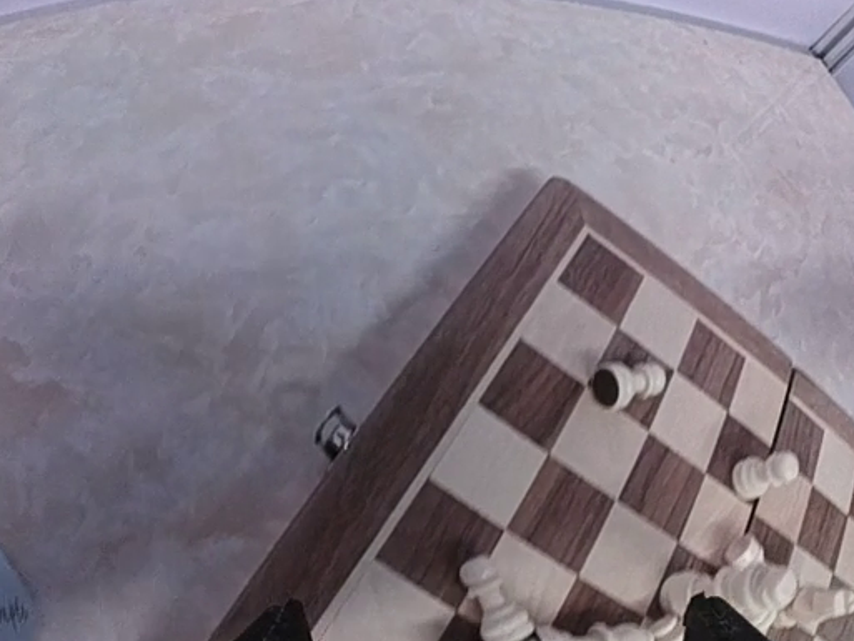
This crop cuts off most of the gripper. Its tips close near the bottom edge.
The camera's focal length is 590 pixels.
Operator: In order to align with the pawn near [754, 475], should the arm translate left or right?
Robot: right
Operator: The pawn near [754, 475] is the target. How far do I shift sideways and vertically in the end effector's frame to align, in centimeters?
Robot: right 10.7 centimeters, down 5.7 centimeters
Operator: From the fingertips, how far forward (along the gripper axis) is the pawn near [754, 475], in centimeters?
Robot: roughly 11.0 centimeters
